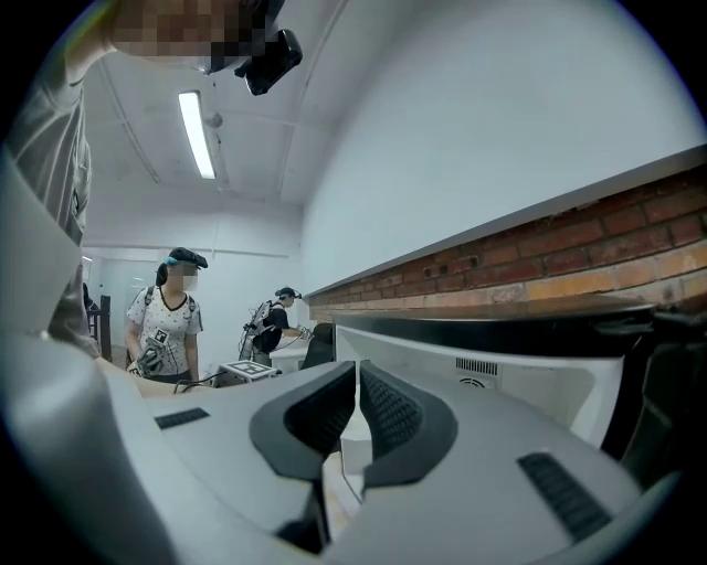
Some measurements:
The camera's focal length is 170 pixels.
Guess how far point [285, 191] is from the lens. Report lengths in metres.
Point [285, 191] sits about 2.350 m away.
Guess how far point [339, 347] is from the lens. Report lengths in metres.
Point [339, 347] sits about 0.335 m away.
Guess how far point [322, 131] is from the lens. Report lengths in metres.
Point [322, 131] sits about 1.390 m away.
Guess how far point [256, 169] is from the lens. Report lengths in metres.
Point [256, 169] sits about 1.941 m away.
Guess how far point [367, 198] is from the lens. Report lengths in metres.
Point [367, 198] sits about 0.821 m away.
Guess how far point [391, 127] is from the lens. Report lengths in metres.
Point [391, 127] sits about 0.636 m away.
